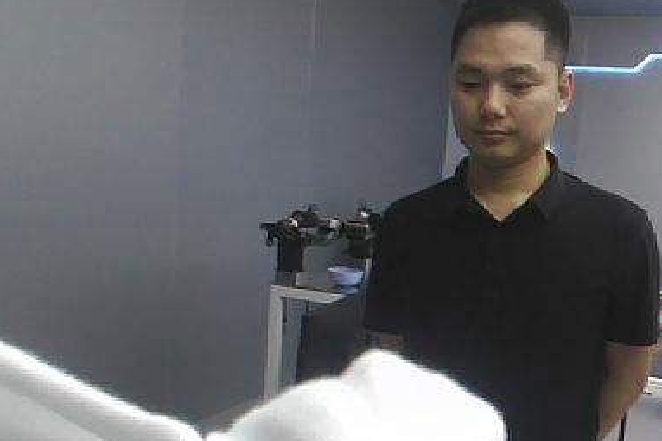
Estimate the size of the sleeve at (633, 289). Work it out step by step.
Physical span ≈ 19.0 cm
Opposite edges: (631, 344), (637, 217)
Apparent span = √((637 − 631)² + (344 − 217)²) = 127 px
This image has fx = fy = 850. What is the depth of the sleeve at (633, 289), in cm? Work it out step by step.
Distance = focal length × physical span ÷ apparent span = 850 × 19.0 ÷ 127 = 127.2 cm
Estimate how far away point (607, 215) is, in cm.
125.6
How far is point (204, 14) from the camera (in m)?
3.110
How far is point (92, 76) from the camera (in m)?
2.704
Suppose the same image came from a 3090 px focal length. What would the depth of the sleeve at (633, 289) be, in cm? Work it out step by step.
Distance = focal length × physical span ÷ apparent span = 3090 × 19.0 ÷ 127 = 462.3 cm
